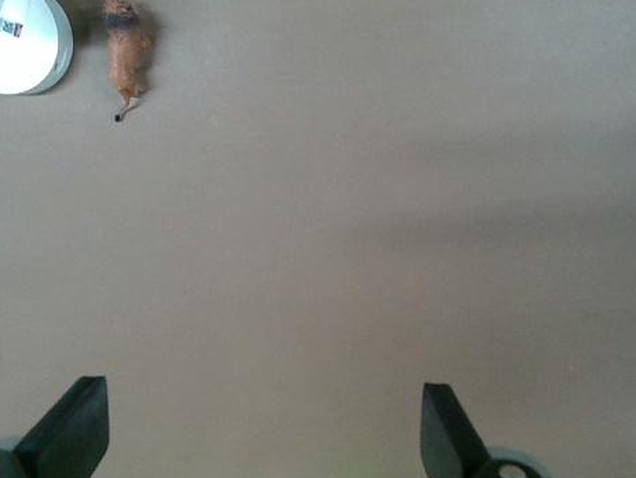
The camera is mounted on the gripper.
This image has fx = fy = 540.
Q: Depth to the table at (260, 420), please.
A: 26.7 in
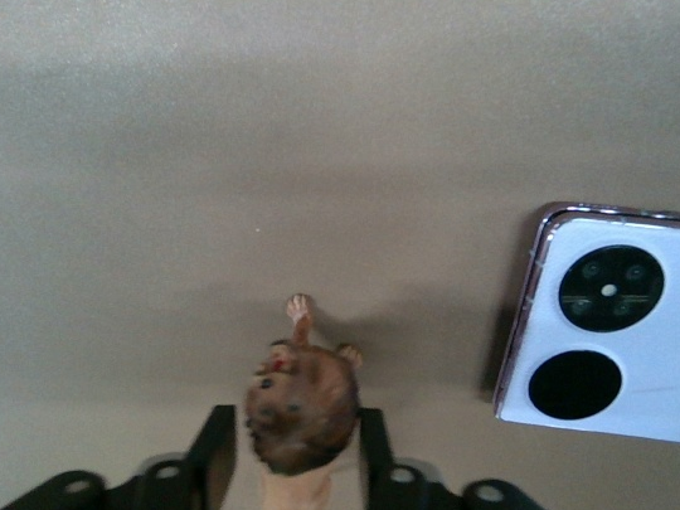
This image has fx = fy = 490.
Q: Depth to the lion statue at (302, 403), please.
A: 4.9 in
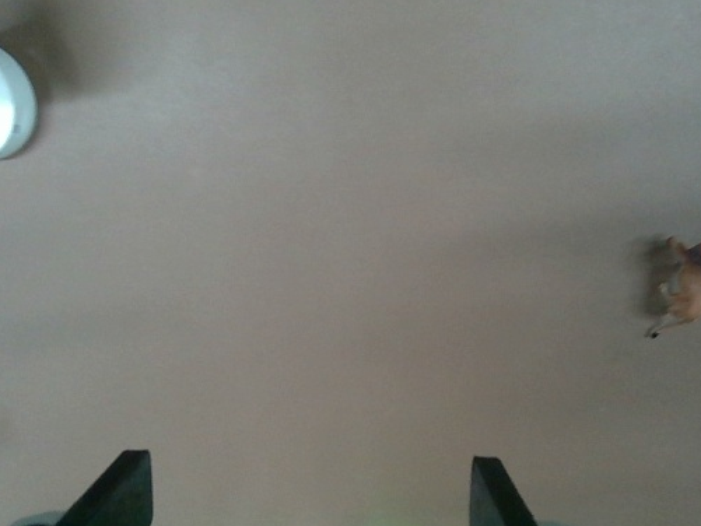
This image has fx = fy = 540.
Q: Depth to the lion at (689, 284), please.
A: 20.7 in
